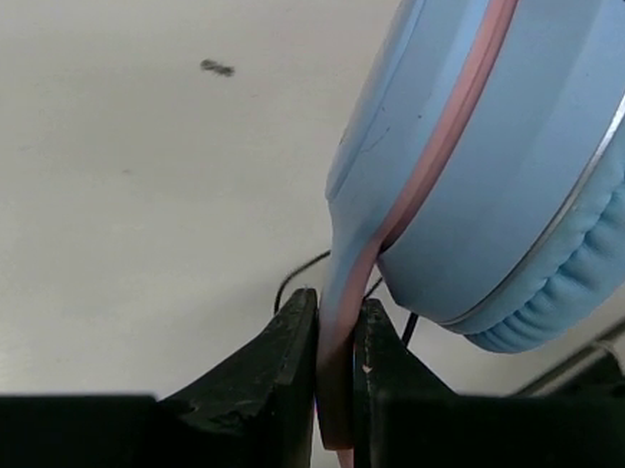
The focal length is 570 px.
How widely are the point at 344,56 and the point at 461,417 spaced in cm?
58.1

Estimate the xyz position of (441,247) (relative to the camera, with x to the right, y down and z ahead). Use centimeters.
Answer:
(2.4, 0.3, 10.2)

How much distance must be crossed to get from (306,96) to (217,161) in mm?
121

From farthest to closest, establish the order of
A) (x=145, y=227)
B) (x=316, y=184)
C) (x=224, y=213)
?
(x=316, y=184) > (x=224, y=213) > (x=145, y=227)

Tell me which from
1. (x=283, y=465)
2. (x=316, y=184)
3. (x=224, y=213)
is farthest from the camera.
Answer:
(x=316, y=184)

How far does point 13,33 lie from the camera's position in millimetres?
432

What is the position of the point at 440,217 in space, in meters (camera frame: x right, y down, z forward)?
(0.023, -0.003, 0.100)

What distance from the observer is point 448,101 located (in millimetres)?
93

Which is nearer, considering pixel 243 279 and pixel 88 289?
pixel 88 289

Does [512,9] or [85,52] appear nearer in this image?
[512,9]

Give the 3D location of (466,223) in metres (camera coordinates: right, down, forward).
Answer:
(0.027, -0.002, 0.098)

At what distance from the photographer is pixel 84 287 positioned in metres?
0.403

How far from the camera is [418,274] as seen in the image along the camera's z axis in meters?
0.108

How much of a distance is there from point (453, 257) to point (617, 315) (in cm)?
68.9

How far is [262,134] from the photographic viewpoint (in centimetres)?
50.8

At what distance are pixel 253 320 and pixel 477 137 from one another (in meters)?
0.378

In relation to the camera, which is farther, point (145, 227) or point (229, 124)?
point (229, 124)

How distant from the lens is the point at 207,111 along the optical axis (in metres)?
0.489

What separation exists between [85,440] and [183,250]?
1.369 ft

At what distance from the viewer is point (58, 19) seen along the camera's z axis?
0.451m

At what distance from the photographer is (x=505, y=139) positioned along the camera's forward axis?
91 millimetres

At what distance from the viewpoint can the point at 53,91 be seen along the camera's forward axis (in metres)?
0.433

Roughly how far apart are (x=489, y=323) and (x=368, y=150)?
42 mm
